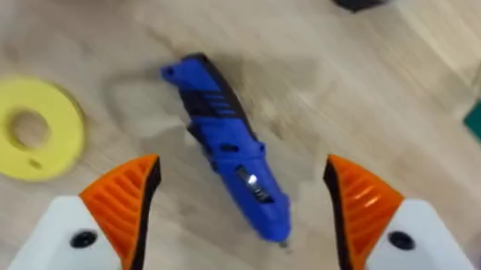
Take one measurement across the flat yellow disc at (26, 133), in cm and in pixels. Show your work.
Actual size ~ 8.9 cm
Endpoints: (26, 77), (26, 179)
Size in the image = 179 - 77 = 102 px
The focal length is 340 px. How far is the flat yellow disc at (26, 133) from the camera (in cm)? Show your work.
Depth = focal length * actual size / size in the image = 340 * 8.9 / 102 = 29.7 cm
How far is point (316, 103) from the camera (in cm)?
35.7
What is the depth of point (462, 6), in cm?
36.8
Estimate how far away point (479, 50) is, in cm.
38.6
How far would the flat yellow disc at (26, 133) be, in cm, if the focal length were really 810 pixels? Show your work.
Depth = focal length * actual size / size in the image = 810 * 8.9 / 102 = 70.7 cm
